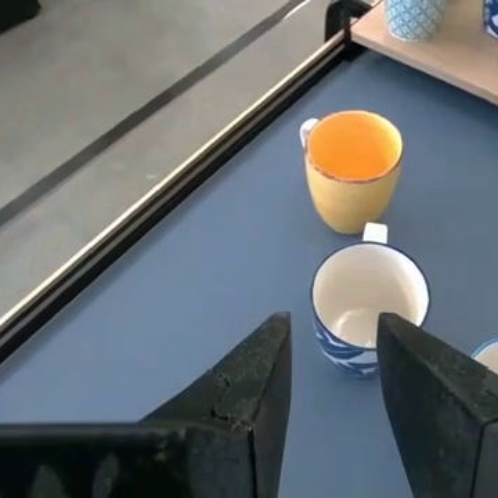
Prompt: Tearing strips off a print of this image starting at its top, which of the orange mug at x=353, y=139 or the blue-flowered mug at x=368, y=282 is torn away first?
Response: The orange mug.

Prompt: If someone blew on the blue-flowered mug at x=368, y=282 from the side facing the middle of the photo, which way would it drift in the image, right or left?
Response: Right.

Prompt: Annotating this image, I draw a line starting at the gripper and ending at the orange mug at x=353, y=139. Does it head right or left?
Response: Right.

